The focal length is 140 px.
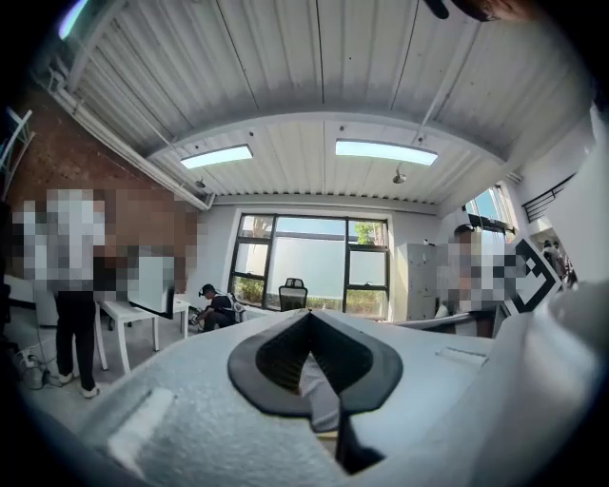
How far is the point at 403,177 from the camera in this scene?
154.3 centimetres

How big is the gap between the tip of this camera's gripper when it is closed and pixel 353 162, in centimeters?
226.7

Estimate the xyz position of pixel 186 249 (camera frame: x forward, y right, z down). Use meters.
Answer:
(2.840, -2.848, 0.235)

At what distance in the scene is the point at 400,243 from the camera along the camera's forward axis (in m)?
2.55

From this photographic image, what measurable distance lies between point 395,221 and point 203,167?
389.9 centimetres

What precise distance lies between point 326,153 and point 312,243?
5.964 ft

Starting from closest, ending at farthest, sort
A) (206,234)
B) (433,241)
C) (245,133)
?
(245,133) < (433,241) < (206,234)

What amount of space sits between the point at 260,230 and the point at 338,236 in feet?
5.92

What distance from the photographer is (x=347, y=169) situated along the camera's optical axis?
6.864 ft

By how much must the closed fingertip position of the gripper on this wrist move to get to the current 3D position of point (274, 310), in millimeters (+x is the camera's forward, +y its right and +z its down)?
(2667, -674, 1426)

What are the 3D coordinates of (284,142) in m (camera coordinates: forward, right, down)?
(1.673, -0.296, -1.296)

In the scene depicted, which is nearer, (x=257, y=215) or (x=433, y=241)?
(x=433, y=241)

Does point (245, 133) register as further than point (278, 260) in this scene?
No

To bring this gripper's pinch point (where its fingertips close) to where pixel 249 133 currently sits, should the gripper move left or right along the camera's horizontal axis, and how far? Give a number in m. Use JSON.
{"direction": "left", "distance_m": 0.739}

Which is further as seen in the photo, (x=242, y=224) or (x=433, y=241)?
(x=242, y=224)

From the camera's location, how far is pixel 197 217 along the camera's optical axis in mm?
3122

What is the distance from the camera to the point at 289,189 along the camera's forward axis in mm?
2826

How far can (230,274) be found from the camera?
3045 millimetres

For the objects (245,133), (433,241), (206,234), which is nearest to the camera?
(245,133)

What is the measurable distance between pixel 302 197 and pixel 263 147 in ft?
4.30

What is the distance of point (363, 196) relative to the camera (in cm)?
276.6

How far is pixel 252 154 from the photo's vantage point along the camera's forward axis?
1499 mm

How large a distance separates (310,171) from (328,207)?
2.940ft

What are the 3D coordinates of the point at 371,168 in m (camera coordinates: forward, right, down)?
(1.972, 1.005, -1.100)

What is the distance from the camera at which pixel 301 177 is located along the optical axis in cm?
241.7

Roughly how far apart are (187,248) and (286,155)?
3094 mm

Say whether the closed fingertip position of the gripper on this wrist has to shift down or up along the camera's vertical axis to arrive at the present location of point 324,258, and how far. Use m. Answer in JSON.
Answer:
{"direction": "down", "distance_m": 0.335}
